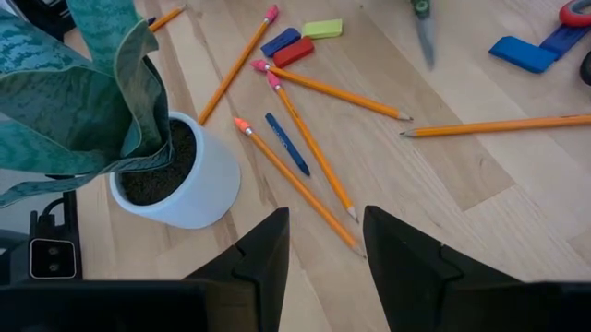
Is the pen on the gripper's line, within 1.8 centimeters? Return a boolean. False
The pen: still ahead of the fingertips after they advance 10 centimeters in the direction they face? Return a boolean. True
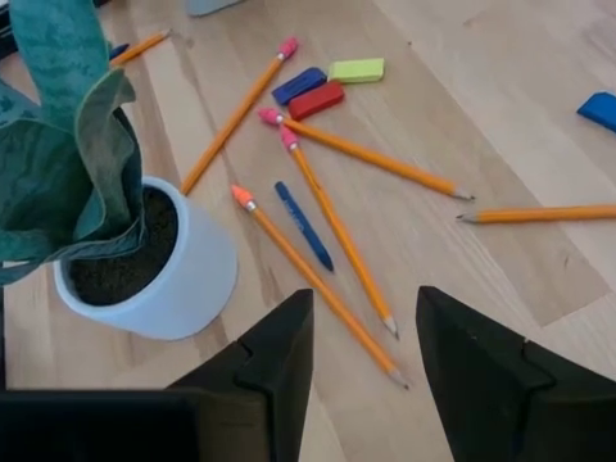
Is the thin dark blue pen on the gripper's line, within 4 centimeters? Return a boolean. False
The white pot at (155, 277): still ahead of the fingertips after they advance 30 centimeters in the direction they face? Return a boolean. False
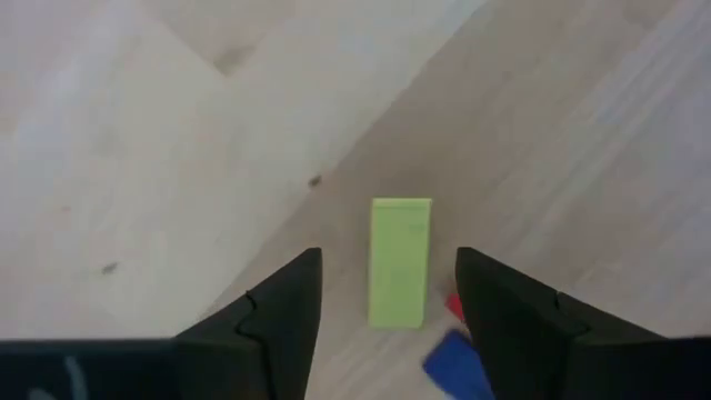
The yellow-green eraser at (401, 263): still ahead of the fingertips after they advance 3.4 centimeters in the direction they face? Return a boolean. False
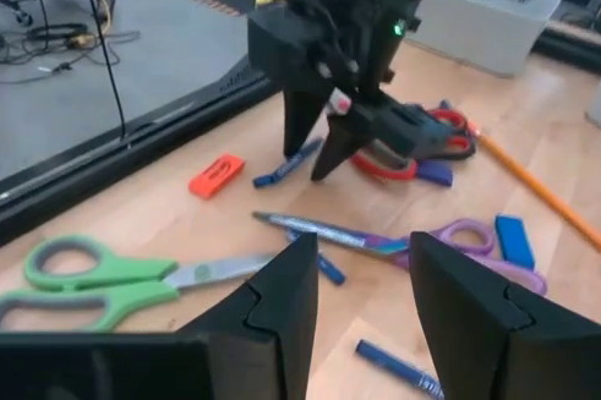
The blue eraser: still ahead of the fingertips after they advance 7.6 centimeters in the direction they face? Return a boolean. True
